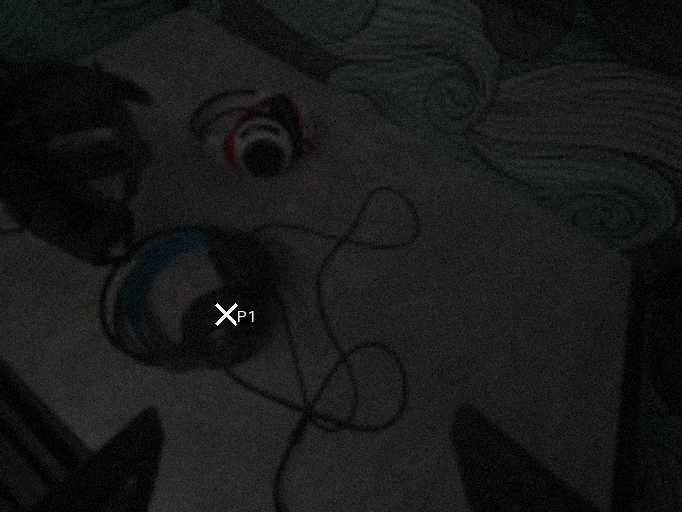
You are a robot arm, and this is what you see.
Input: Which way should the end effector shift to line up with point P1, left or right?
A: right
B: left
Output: B
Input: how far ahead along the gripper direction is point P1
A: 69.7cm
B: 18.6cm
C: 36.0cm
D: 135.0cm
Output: B
